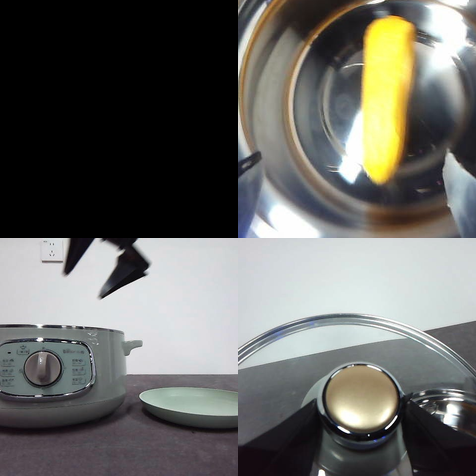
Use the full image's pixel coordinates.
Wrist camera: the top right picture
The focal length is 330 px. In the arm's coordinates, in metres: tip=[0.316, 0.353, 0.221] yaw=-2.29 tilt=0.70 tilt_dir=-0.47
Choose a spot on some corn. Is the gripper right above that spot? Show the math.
Corn: at (387, 97)
Where the gripper would land: (394, 184)
Gap right in the picture: about 0.004 m
Gap up in the picture: about 0.058 m
Picture right, in the arm's axes = (cos(yaw), sin(yaw)) = (cos(-2.29), sin(-2.29)) = (-0.659, -0.752)
Picture up, in the arm's axes = (-sin(yaw), cos(yaw)) = (0.752, -0.659)
Move = gap right * picture right + gap up * picture up = 0.004 * (-0.659, -0.752) + 0.058 * (0.752, -0.659) = (0.041, -0.041) m
Goal = tip + move = (0.316, 0.353) + (0.041, -0.041) = (0.357, 0.312) m
Distance to move = sqrt(0.041^2 + (-0.041)^2) = 0.058 m
Lined up (within 0.02 m)? 0.058 >= 0.02, so no
